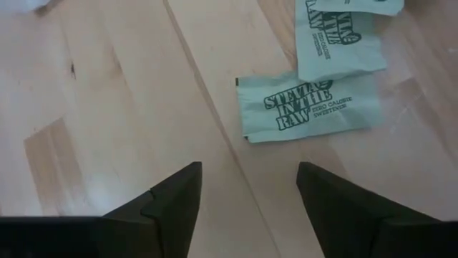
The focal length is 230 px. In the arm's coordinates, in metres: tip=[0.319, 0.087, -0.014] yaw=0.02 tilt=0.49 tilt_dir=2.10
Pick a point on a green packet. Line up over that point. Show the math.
Green packet: at (293, 110)
Going straight down, the gripper lands at: (251, 169)
Gap right in the image: about 0.020 m
Gap up in the image: about 0.028 m
Image right, in the arm's axes = (cos(yaw), sin(yaw)) = (cos(0.02), sin(0.02)) = (1.000, 0.020)
Image up, in the arm's axes = (-sin(yaw), cos(yaw)) = (-0.020, 1.000)
Move = gap right * image right + gap up * image up = 0.020 * (1.000, 0.020) + 0.028 * (-0.020, 1.000) = (0.019, 0.028) m
Goal = tip + move = (0.319, 0.087) + (0.019, 0.028) = (0.338, 0.115) m
Length of the move = sqrt(0.019^2 + 0.028^2) = 0.034 m
Lined up already (within 0.02 m)? 0.034 >= 0.02, so no
